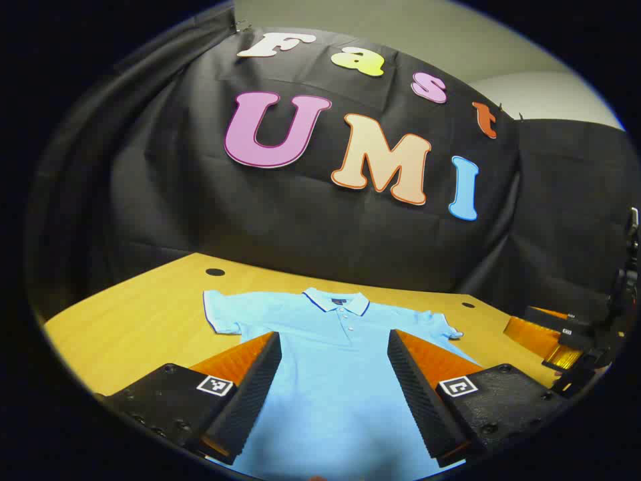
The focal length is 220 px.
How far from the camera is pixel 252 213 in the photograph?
0.602 metres

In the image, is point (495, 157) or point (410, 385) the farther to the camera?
point (495, 157)

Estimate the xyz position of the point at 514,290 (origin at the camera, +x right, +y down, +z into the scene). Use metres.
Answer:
(0.810, 0.238, 0.595)

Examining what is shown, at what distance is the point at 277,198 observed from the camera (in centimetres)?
60.2

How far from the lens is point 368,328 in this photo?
0.382 metres

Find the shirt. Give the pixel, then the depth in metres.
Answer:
[338, 361], 0.267 metres

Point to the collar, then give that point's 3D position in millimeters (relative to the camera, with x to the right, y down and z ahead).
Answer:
(336,300), at (36, 166, 497)

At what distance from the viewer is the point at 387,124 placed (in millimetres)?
601

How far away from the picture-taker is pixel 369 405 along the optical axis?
0.173 meters

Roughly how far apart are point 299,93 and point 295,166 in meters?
0.308

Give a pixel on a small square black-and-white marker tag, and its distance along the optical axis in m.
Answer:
[215, 385], 0.055 m

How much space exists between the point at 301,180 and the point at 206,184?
0.968 ft

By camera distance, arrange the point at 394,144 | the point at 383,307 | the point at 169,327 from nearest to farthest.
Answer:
the point at 169,327 < the point at 383,307 < the point at 394,144

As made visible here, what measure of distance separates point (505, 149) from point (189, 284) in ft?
4.248

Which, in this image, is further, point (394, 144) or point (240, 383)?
point (394, 144)

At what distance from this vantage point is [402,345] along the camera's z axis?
0.339ft

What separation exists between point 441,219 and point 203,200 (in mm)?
789

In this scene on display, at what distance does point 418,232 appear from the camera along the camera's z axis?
0.664 metres

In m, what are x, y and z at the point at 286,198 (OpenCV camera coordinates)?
(-0.099, -0.140, 0.604)

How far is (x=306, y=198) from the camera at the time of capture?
61.0 centimetres
